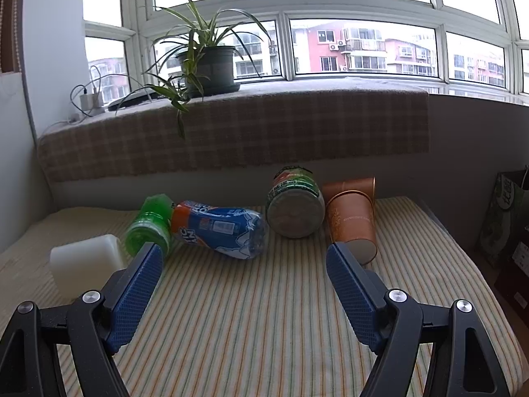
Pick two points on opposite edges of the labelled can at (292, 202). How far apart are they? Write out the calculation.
Actual size: about 7.8 cm
Opposite edges: (266, 202), (324, 202)
Size in the image = 324 - 266 = 58 px
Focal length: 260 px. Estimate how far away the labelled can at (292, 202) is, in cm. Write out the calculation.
Distance from the camera = focal length * actual size / size in the image = 260 * 7.8 / 58 = 35.0 cm
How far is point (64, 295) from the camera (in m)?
0.235
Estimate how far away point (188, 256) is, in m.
0.341
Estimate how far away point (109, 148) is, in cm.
49.2
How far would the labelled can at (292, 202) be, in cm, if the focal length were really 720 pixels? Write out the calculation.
Distance from the camera = focal length * actual size / size in the image = 720 * 7.8 / 58 = 96.8 cm
